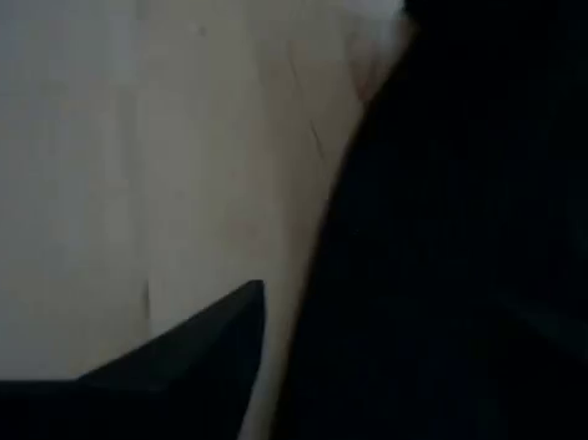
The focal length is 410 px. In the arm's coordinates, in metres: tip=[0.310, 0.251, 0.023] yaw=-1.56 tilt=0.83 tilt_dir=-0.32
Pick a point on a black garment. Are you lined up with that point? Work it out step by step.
Black garment: pixel (509, 315)
Spot straight below the gripper: (326, 317)
Gap right in the picture ~ 0.018 m
Gap up in the picture ~ -0.010 m
Picture right, in the arm's axes = (cos(yaw), sin(yaw)) = (cos(-1.56), sin(-1.56)) = (0.011, -1.000)
Picture up, in the arm's axes = (-sin(yaw), cos(yaw)) = (1.000, 0.011)
Move = gap right * picture right + gap up * picture up = 0.018 * (0.011, -1.000) + (-0.010) * (1.000, 0.011) = (-0.010, -0.018) m
Target = tip + move = (0.310, 0.251) + (-0.010, -0.018) = (0.300, 0.233) m
Length of the move = sqrt((-0.010)**2 + (-0.018)**2) = 0.021 m
Lined up (within 0.02 m)? 0.021 >= 0.02, so no
